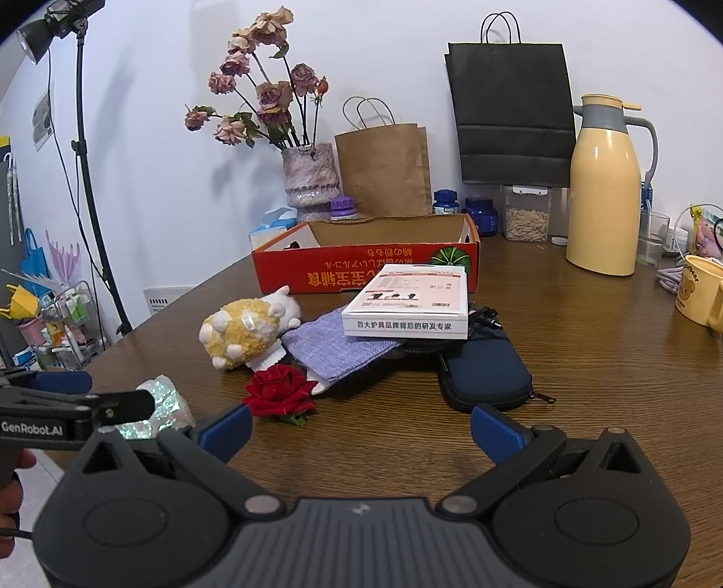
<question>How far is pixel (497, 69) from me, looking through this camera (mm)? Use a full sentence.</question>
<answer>The range from the camera to pixel (497, 69) is 487 millimetres.</answer>
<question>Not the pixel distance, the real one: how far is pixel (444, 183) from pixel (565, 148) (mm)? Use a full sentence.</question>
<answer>Between pixel (444, 183) and pixel (565, 148), the distance is 307 millimetres.</answer>
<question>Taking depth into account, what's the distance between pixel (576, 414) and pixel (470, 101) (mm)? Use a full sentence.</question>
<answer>The vector from pixel (576, 414) to pixel (470, 101) has a length of 614 millimetres.</answer>
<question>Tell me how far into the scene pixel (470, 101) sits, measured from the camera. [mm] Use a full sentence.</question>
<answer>The distance from the camera to pixel (470, 101) is 540 millimetres.</answer>
